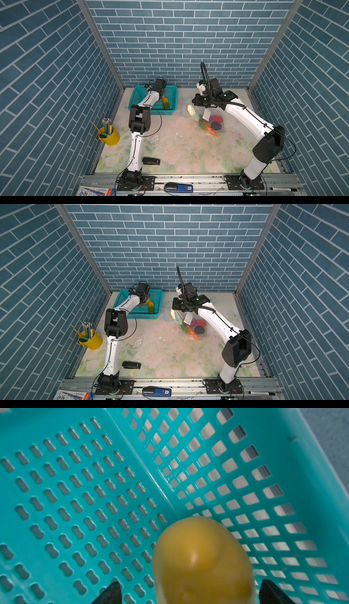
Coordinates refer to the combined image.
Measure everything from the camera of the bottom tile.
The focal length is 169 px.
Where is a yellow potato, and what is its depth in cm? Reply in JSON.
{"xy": [203, 574], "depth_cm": 8.9}
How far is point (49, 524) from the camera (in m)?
0.119
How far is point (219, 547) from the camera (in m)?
0.095
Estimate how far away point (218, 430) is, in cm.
8.7
